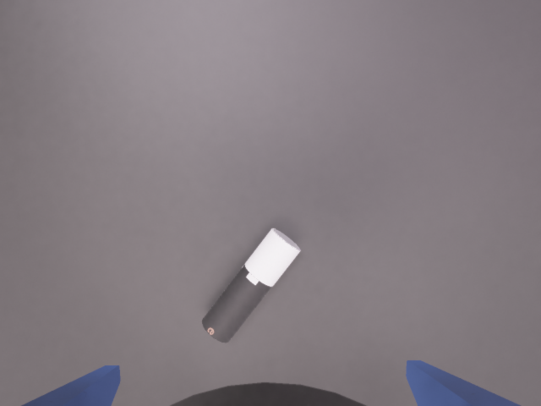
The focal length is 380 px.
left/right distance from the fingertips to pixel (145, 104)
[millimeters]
Best guess: 67 millimeters to the left.
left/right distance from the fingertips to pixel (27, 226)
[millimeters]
Best guess: 140 millimeters to the left.
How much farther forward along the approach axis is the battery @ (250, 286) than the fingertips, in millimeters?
The battery @ (250, 286): 86 millimeters.
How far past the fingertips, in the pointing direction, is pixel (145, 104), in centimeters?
About 10.5 centimeters, forward only.
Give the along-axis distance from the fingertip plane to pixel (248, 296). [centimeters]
Around 8.6 centimeters to go.
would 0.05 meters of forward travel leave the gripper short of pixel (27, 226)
yes
